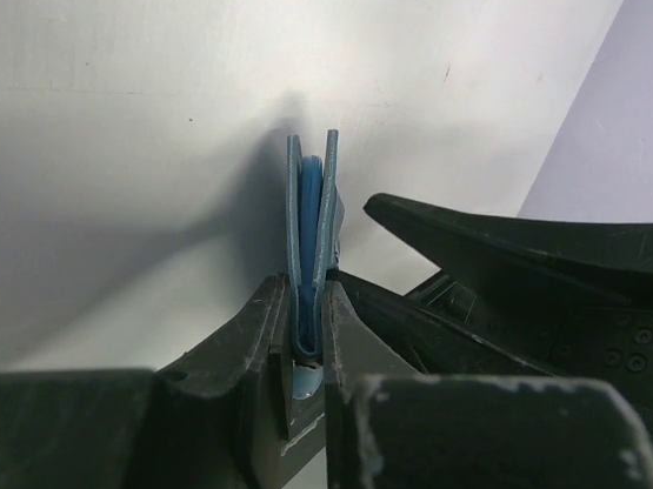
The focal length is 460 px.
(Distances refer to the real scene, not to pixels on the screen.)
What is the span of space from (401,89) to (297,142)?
0.098m

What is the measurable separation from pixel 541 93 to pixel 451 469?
1.719 feet

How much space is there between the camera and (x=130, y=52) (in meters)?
0.108

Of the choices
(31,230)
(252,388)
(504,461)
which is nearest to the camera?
(504,461)

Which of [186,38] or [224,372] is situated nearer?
[224,372]

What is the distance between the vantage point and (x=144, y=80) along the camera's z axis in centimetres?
11.4

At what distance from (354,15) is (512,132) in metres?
0.333

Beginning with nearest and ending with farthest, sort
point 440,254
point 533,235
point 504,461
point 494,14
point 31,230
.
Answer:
point 504,461
point 31,230
point 533,235
point 440,254
point 494,14

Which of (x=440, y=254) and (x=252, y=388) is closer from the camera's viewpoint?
(x=252, y=388)

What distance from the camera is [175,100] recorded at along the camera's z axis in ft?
0.410

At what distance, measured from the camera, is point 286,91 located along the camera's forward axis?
15.9 cm

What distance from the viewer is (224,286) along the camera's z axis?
0.186 m

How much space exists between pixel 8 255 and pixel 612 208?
2.589ft

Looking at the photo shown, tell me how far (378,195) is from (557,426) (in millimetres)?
169

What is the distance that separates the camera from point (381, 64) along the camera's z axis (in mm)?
200

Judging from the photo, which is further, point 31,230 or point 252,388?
point 31,230

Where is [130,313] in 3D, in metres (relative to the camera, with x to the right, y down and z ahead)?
(-0.064, 0.022, 0.150)

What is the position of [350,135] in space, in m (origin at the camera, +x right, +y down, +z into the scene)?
(0.011, -0.049, 0.208)

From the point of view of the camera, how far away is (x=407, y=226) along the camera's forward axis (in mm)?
200

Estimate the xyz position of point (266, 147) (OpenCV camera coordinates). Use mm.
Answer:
(-22, -35, 165)

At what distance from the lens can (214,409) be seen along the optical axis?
1.73 inches

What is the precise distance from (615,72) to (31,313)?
30.63 inches

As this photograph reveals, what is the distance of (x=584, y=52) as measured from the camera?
1.819 feet
